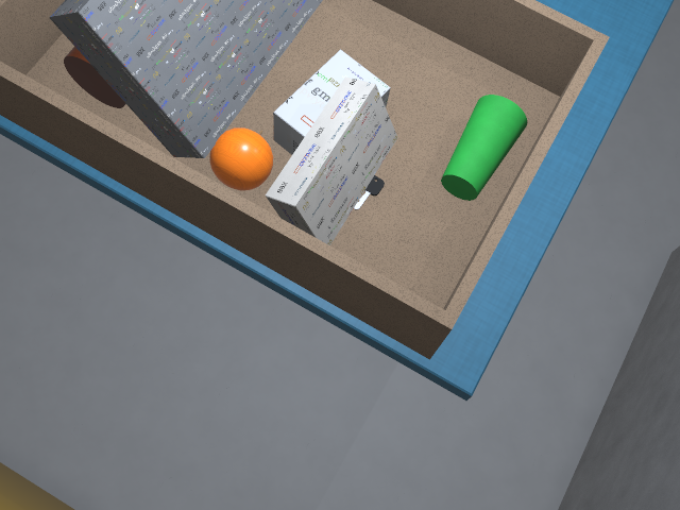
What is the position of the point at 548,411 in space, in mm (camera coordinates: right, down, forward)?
(394, 296, 1520)

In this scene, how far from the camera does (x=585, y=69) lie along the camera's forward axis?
89.4cm

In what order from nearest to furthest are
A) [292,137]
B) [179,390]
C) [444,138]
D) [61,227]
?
[292,137]
[444,138]
[179,390]
[61,227]

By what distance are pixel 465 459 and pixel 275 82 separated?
0.820 metres

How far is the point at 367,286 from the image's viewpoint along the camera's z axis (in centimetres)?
79.5

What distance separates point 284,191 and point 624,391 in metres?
0.906

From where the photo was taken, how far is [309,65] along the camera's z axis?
1.008m

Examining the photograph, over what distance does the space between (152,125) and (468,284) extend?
38.5cm

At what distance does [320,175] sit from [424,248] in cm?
17.2

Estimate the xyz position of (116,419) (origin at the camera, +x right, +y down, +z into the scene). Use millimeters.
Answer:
(-404, 297, 1457)

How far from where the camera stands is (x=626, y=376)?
149.2 centimetres

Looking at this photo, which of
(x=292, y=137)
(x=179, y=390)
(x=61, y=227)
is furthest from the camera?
(x=61, y=227)

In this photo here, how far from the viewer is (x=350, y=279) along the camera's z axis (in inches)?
31.69

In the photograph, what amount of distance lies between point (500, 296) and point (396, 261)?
12.5 cm

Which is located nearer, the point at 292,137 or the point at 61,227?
the point at 292,137

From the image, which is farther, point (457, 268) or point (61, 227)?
point (61, 227)

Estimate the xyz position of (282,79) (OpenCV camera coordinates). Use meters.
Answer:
(-0.072, -0.218, 0.998)

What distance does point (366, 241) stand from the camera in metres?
0.927

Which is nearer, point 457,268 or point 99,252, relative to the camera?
point 457,268

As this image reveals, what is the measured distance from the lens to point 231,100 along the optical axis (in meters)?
0.905

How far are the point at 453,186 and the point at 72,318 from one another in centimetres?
88.8

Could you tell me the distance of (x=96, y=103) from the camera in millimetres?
967

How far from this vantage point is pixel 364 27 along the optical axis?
1.035 m
